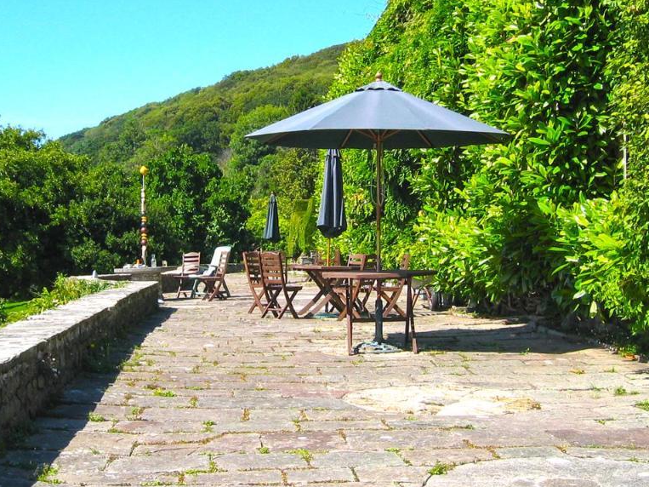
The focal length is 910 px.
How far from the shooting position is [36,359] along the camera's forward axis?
5.63m

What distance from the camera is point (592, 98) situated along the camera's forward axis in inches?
321

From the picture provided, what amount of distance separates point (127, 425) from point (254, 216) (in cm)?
3552

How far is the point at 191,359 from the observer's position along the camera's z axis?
8242 millimetres

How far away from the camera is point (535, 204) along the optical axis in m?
8.54

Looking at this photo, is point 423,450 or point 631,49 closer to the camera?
point 423,450

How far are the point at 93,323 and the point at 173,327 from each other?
141 inches

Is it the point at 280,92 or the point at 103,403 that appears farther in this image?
the point at 280,92

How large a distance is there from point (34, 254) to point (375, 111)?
19.9 metres

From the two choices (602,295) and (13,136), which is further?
(13,136)

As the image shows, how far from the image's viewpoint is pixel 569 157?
822cm

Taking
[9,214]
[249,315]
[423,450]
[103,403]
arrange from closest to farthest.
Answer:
[423,450]
[103,403]
[249,315]
[9,214]

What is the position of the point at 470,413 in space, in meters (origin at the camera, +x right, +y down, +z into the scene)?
(0.91, 1.05, 5.79)

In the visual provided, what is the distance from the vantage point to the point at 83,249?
85.2 feet

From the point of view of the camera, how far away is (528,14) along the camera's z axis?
818 centimetres

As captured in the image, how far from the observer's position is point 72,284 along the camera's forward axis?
1335 cm

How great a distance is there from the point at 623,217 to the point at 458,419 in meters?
2.11

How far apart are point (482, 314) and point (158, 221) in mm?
18421

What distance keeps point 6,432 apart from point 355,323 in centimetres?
693

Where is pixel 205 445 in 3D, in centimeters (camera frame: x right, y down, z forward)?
(-64, 108, 494)

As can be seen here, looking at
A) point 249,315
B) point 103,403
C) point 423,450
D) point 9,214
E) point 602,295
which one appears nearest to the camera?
point 423,450

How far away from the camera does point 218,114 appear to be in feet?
252

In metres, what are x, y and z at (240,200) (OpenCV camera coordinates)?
(-3.15, -1.61, 33.99)
